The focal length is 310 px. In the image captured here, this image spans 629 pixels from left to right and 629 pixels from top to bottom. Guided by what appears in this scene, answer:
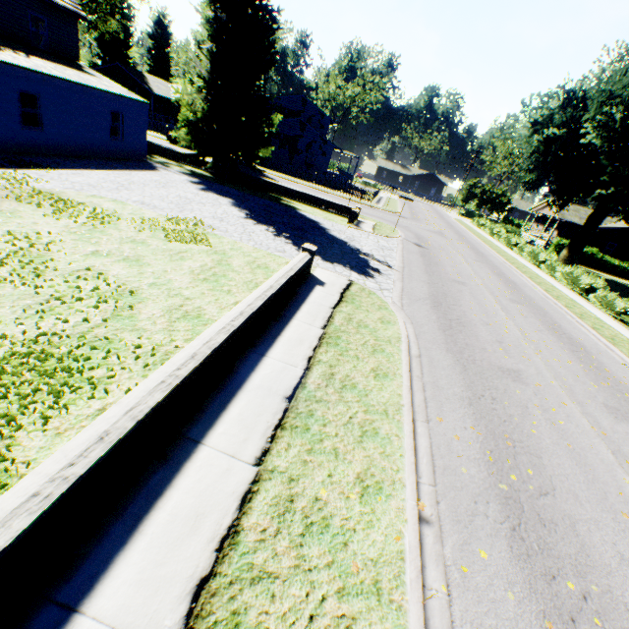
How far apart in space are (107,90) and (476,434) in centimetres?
2365

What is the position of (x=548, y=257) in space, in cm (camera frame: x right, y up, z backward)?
(1991, 488, -2672)

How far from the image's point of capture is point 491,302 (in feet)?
46.1

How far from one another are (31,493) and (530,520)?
5.95m

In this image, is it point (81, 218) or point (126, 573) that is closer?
point (126, 573)

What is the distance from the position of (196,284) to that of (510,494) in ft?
25.3

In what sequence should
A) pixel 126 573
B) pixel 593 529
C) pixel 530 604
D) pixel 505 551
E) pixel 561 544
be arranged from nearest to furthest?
pixel 126 573 < pixel 530 604 < pixel 505 551 < pixel 561 544 < pixel 593 529

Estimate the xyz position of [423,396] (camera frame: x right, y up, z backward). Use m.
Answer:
(2.25, -1.70, -6.50)

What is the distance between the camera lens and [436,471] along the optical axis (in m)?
4.89

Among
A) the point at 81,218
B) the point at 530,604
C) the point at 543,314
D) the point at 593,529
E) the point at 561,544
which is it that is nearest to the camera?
the point at 530,604

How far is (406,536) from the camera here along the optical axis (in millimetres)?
3760

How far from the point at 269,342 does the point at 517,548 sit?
16.3ft

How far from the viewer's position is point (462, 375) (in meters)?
7.66

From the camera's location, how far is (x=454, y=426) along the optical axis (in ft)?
19.5

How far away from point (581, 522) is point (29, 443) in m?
7.59

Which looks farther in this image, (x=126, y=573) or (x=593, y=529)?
(x=593, y=529)

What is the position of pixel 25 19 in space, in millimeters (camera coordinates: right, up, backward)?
(-15717, 16037, -17078)

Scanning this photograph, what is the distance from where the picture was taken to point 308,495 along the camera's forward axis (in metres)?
3.87

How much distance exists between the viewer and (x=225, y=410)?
4.68 m

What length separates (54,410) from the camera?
4.05 meters

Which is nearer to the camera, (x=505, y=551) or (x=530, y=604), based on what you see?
(x=530, y=604)

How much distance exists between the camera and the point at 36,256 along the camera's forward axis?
7.05m

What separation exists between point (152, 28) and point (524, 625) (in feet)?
269
